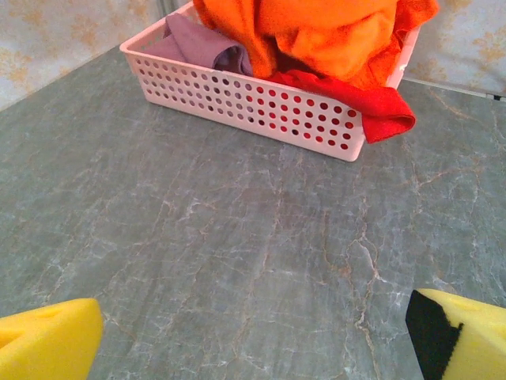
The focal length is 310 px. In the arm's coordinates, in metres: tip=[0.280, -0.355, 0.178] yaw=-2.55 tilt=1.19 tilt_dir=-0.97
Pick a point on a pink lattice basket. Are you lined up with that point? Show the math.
Pink lattice basket: pixel (285, 114)
Spot straight below the gripper: below the picture
Error right in the picture ≈ 0.033 m
Error up in the picture ≈ 0.259 m
Picture right, in the arm's axes = (cos(yaw), sin(yaw)) = (cos(-2.55), sin(-2.55)) = (-0.830, -0.558)
Picture up, in the arm's axes = (-sin(yaw), cos(yaw)) = (0.558, -0.830)
Move = error right × picture right + error up × picture up = 0.033 × (-0.830, -0.558) + 0.259 × (0.558, -0.830) = (0.117, -0.233) m
Goal = tip + move = (0.280, -0.355) + (0.117, -0.233) = (0.397, -0.588) m
Length of the move = √(0.117² + (-0.233)²) = 0.261 m
Lined up (within 0.02 m)? 0.261 ≥ 0.02, so no
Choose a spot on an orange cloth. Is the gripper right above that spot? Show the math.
Orange cloth: pixel (349, 39)
Spot straight below the gripper: below the picture
Error right in the picture ≈ 0.094 m
Error up in the picture ≈ 0.276 m
Picture right, in the arm's axes = (cos(yaw), sin(yaw)) = (cos(-2.55), sin(-2.55)) = (-0.830, -0.558)
Picture up, in the arm's axes = (-sin(yaw), cos(yaw)) = (0.558, -0.830)
Move = error right × picture right + error up × picture up = 0.094 × (-0.830, -0.558) + 0.276 × (0.558, -0.830) = (0.076, -0.282) m
Goal = tip + move = (0.280, -0.355) + (0.076, -0.282) = (0.356, -0.637) m
Length of the move = √(0.076² + (-0.282)²) = 0.292 m
Lined up (within 0.02 m)? 0.292 ≥ 0.02, so no
